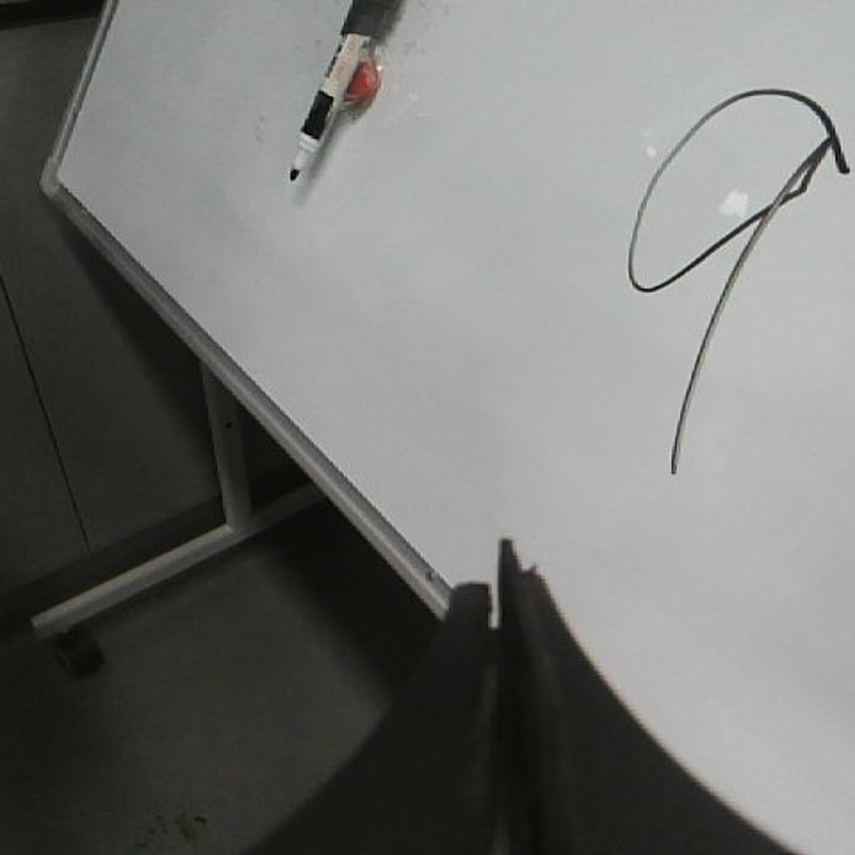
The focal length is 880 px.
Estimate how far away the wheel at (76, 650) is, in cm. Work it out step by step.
Actual span ≈ 6.6 cm
Edge pixels: (66, 630), (88, 673)
Span in the image = √((88 − 66)² + (673 − 630)²) = 48 px
Depth = focal length × actual span / span in the image = 880 × 6.6 / 48 = 121.0 cm
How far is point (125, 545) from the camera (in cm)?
122.4
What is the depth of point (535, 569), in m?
0.453
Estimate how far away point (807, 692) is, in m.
0.363
